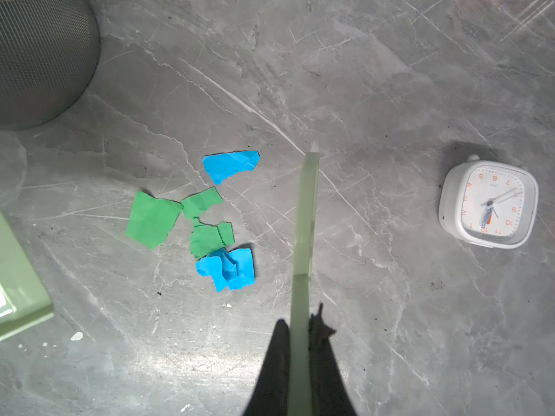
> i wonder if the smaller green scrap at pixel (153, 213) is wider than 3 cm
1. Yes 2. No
1. Yes
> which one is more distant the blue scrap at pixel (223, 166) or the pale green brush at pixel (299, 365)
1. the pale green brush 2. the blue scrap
2. the blue scrap
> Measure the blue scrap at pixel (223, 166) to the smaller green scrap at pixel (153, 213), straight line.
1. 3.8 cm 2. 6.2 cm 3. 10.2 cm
3. 10.2 cm
